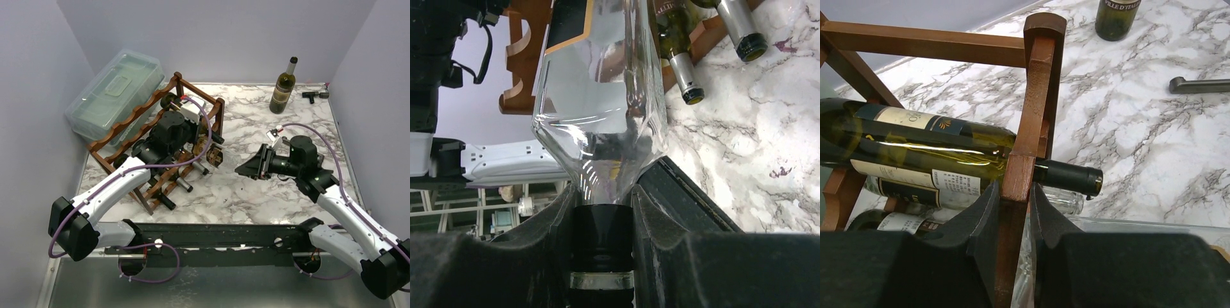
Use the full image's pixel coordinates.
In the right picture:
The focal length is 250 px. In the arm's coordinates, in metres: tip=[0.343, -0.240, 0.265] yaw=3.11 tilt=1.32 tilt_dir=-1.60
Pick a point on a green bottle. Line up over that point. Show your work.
Green bottle: pixel (916, 150)
Spot straight below the gripper: (1015, 188)
Error right in the picture ≈ -0.097 m
Error up in the picture ≈ 0.058 m
Picture right, in the arm's axes = (cos(yaw), sin(yaw)) = (cos(3.11), sin(3.11)) = (-1.000, 0.032)
Picture up, in the arm's axes = (-sin(yaw), cos(yaw)) = (-0.032, -1.000)
Move = error right * picture right + error up * picture up = -0.097 * (-1.000, 0.032) + 0.058 * (-0.032, -1.000) = (0.095, -0.061) m
Goal = tip + move = (0.343, -0.240) + (0.095, -0.061) = (0.438, -0.301) m
Length of the move = sqrt(0.095^2 + (-0.061)^2) = 0.113 m
Lined up already (within 0.02 m)? 0.113 >= 0.02, so no
